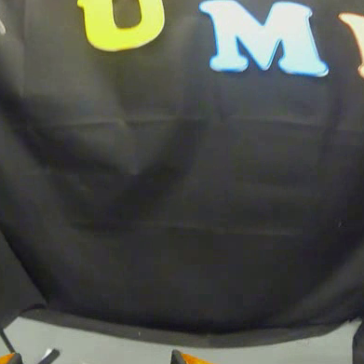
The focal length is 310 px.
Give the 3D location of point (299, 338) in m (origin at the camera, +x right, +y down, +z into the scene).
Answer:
(0.527, 0.658, 0.991)

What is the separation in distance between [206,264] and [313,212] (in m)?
0.372

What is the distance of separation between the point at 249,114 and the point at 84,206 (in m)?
0.552

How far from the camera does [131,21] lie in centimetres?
76.1

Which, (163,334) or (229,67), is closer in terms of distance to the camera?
(229,67)

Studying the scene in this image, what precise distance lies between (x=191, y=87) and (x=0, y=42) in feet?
2.090

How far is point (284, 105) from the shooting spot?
0.768m

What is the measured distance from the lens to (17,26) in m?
0.755

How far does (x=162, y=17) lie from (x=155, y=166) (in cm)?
50.1

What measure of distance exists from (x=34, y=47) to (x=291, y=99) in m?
0.757

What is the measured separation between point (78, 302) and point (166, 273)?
34.6 cm

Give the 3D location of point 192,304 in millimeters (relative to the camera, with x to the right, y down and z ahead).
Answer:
(52, 451, 911)

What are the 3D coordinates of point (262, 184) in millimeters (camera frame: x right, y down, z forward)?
(226, -1, 810)

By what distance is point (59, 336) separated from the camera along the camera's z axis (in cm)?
84.3

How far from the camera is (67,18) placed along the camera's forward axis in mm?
743

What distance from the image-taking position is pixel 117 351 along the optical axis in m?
0.835

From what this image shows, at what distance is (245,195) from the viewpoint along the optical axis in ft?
2.682

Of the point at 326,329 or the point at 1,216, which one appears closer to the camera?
the point at 1,216

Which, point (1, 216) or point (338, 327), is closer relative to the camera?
point (1, 216)

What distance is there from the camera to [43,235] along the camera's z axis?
84.7 centimetres

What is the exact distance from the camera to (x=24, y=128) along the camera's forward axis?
795 millimetres
